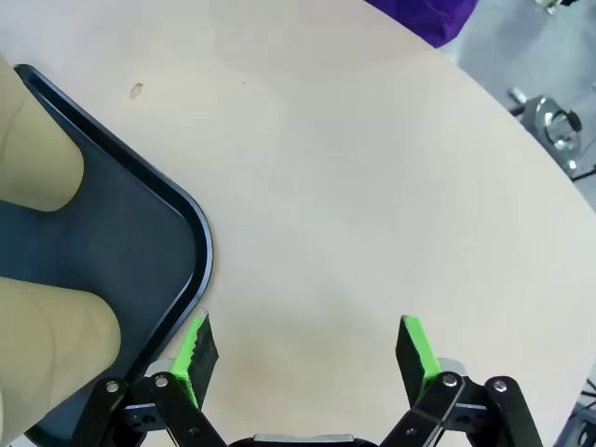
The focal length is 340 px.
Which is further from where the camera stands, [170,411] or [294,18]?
[294,18]

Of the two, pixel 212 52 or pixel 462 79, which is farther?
pixel 462 79

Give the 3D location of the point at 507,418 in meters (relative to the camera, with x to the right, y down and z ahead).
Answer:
(0.063, 0.056, 0.076)

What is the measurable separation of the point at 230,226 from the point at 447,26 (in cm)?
49.6

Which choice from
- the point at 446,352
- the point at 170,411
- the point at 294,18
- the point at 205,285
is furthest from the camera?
the point at 294,18

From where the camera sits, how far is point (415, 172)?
278 mm

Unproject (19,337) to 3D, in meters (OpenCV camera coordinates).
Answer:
(-0.113, 0.042, 0.097)

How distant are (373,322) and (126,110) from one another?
0.896ft

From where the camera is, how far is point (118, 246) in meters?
0.233

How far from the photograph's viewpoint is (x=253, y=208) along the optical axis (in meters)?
0.254

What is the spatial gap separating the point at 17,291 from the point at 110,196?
135 mm

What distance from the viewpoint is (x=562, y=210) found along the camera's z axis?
301 millimetres

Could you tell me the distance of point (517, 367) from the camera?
26.5cm

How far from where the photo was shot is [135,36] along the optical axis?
264 mm

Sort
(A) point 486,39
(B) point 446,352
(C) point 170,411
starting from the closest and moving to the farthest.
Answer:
(C) point 170,411 < (B) point 446,352 < (A) point 486,39

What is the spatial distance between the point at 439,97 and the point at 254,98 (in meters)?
0.180

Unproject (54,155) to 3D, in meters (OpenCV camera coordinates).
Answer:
(-0.168, -0.054, 0.184)

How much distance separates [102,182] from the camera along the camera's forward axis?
0.238 metres

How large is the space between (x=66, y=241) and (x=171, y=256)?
0.309 ft

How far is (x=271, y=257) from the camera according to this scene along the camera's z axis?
0.250m

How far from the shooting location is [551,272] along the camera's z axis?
287mm

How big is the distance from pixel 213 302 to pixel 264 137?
13.5 centimetres

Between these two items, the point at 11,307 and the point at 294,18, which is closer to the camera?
the point at 11,307
